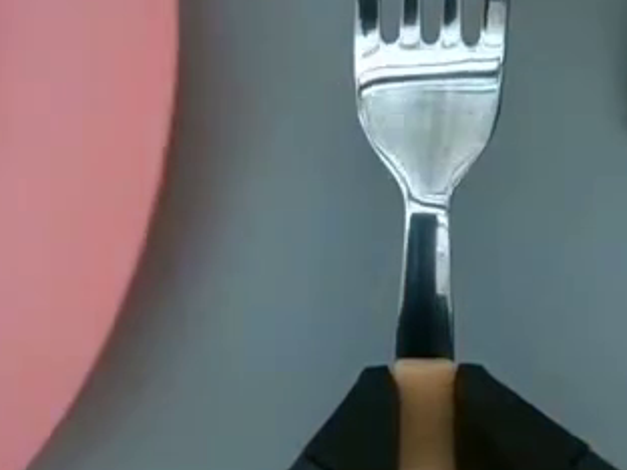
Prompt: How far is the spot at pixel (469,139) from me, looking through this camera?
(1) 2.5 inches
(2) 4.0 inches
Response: (2) 4.0 inches

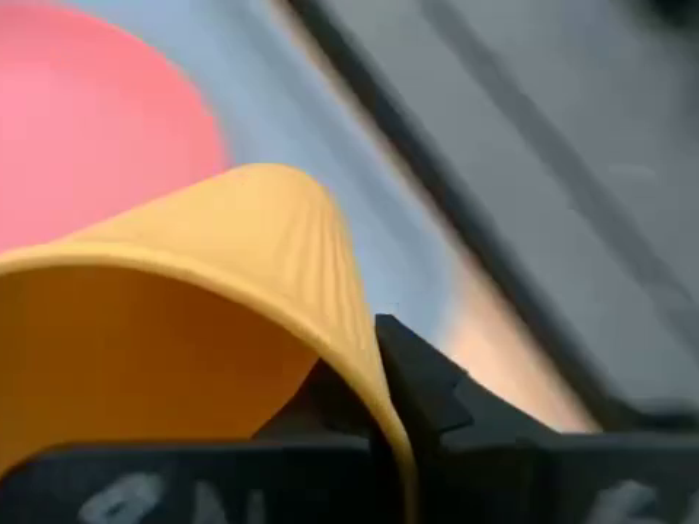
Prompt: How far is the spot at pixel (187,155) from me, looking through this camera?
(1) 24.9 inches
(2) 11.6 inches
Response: (2) 11.6 inches

